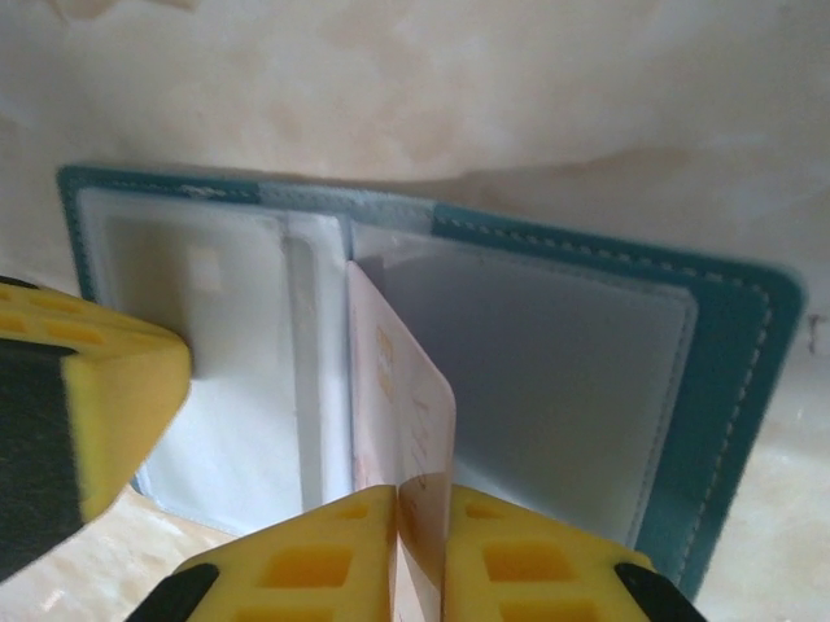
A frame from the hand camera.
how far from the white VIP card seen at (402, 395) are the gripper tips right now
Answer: about 23 mm
